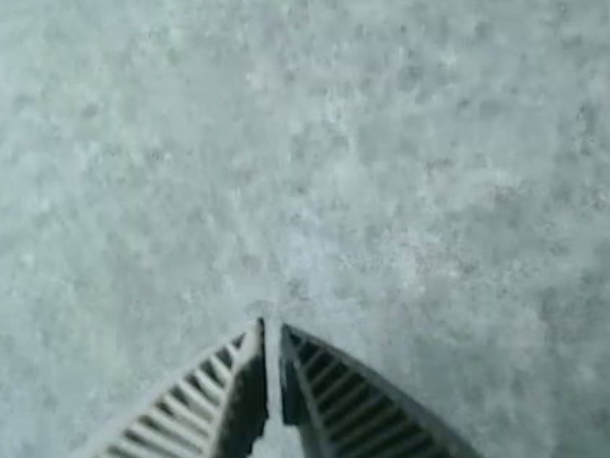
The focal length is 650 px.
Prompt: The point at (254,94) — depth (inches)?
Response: 8.6 inches

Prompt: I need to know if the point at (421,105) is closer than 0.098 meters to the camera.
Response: Nope

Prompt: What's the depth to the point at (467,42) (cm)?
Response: 20.7 centimeters

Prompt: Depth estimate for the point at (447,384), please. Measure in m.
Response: 0.166 meters

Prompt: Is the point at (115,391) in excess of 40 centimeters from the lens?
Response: Nope

